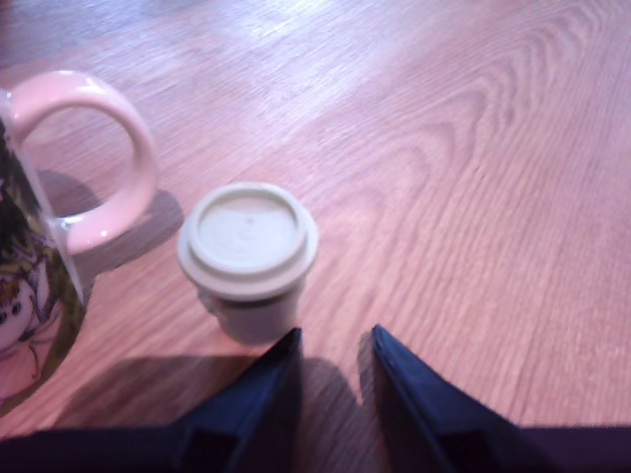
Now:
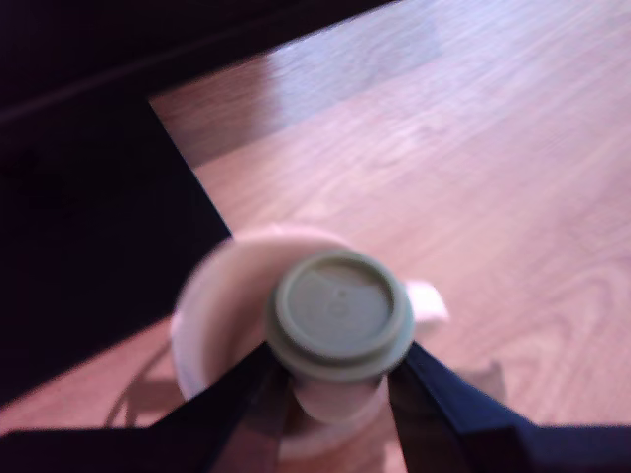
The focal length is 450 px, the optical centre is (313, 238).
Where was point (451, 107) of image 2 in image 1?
[226, 32]
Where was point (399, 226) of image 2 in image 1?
[158, 135]
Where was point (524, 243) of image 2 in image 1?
[317, 129]
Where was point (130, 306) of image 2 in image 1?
out of view
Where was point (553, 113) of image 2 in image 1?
[336, 27]
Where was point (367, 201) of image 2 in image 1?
hidden
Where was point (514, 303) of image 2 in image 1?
[310, 185]
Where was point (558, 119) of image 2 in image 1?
[342, 30]
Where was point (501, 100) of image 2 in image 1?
[281, 23]
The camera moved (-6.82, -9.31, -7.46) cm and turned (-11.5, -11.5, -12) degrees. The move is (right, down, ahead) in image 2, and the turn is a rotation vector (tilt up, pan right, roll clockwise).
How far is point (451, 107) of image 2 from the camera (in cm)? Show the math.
In image 1: (226, 32)
Lens distortion: small
Corrected for the turn = (226, 32) rotated by (11.5, 11.5, 12) degrees = (372, -93)
Shift in y = -93 - 107 = -200 px
Pixels from centre = -93 - 238 = -331 px
Depth = (focal length * move down - pixels from centre * move ahead) / shift = (450 * (-9.31) - (-331) * (-7.46)) / (-200) = (-4189.5 - 2469.26) / (-200) = -6658.76 / (-200) = 33.3 cm
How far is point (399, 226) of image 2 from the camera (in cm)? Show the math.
In image 1: (158, 135)
Lens distortion: small
Corrected for the turn = (158, 135) rotated by (11.5, 11.5, 12) degrees = (280, 19)
Shift in y = 19 - 226 = -207 px
Pixels from centre = 19 - 238 = -219 px
Depth = (focal length * move down - pixels from centre * move ahead) / shift = (450 * (-9.31) - (-219) * (-7.46)) / (-207) = (-4189.5 - 1633.74) / (-207) = -5823.24 / (-207) = 28.1 cm
